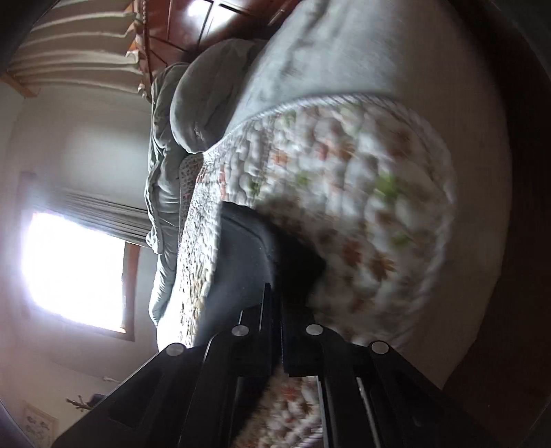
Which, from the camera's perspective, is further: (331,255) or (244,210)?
(244,210)

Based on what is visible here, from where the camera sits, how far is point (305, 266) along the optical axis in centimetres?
11.1

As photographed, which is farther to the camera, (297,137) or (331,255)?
(297,137)

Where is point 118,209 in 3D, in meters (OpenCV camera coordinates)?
(-1.564, -0.252, 1.669)

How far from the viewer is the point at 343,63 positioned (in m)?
0.115

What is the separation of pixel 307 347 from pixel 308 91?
0.183 metres

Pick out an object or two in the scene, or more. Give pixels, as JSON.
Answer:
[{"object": "window", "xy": [72, 272]}, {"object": "dark cloth", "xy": [241, 262]}]

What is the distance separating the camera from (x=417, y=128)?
0.076 meters

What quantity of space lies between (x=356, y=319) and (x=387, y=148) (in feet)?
0.268

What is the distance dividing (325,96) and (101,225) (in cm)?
233.5

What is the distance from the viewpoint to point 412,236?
7.6 centimetres

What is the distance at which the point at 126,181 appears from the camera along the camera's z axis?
171.7cm

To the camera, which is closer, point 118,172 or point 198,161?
point 198,161

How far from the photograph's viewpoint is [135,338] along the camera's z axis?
2063mm

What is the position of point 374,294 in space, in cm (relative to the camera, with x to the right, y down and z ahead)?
(4.4, 2.6, 8.4)

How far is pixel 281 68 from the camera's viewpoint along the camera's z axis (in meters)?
0.204

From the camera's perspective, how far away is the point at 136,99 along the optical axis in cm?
146.0

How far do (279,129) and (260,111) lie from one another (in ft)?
0.236
